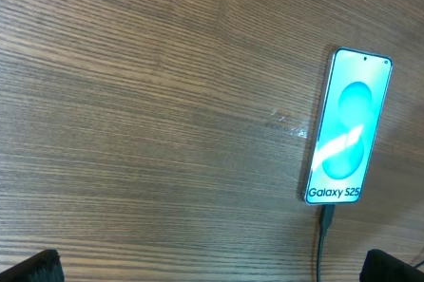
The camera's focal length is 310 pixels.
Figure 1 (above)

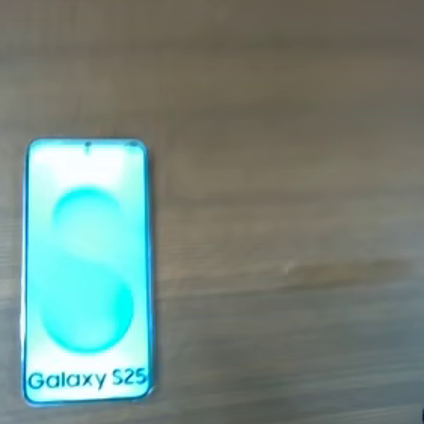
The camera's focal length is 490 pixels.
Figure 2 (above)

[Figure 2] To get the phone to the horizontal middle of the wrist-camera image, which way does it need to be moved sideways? Right
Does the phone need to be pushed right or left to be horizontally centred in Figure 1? Left
